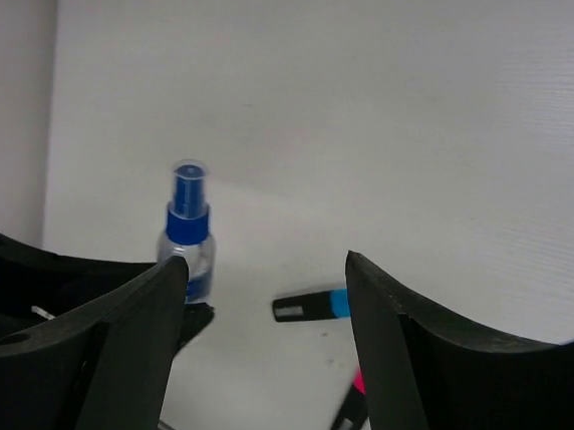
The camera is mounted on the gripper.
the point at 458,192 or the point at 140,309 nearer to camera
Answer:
The point at 140,309.
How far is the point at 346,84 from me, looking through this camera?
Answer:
About 370 mm.
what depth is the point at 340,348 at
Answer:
About 389 mm.
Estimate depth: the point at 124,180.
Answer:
About 540 mm.
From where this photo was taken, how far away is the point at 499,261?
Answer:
About 314 mm.
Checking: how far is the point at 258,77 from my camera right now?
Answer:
About 419 mm.
